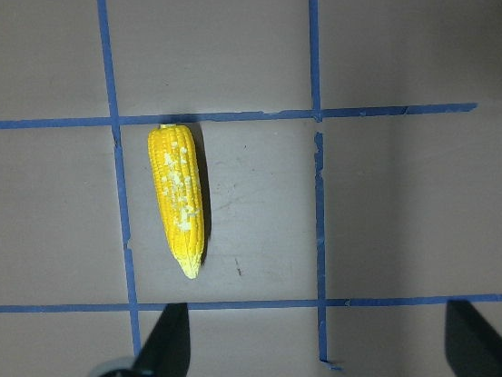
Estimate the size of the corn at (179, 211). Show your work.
Real span ~ 18.0 cm
Edges: (168, 124), (188, 277)
Apparent span = sqrt((188 - 168)**2 + (277 - 124)**2) = 154 px
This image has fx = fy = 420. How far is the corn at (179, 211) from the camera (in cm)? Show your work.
Distance = focal length * real span / apparent span = 420 * 18.0 / 154 = 49.1 cm
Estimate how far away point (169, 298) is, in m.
0.531
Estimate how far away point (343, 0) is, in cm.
46.5
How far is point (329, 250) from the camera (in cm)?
51.6
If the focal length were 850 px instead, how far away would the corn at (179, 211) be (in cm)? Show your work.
Distance = focal length * real span / apparent span = 850 * 18.0 / 154 = 99.4 cm
